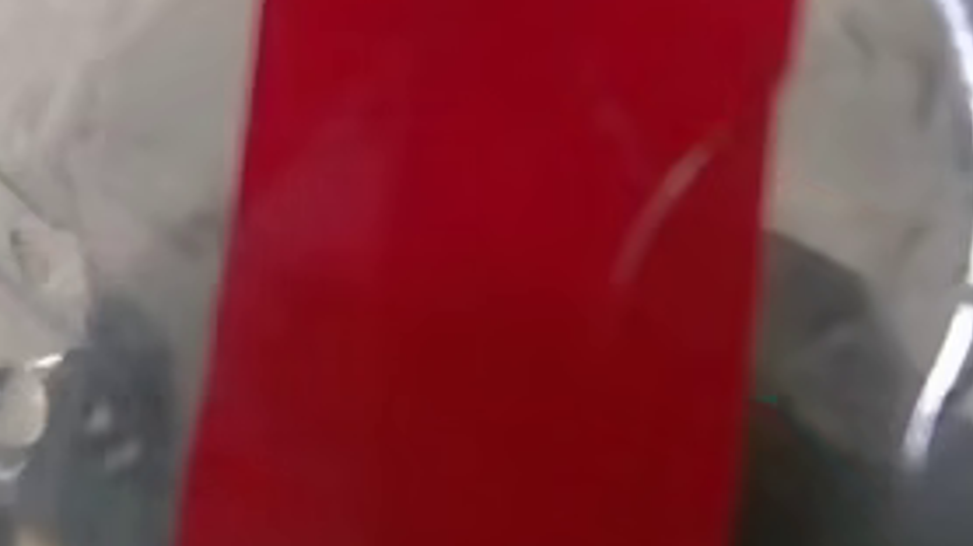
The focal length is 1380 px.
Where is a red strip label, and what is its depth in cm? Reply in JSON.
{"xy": [523, 120], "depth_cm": 6.0}
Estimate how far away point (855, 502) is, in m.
0.067
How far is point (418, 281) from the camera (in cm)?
6.0
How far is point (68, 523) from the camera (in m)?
0.070
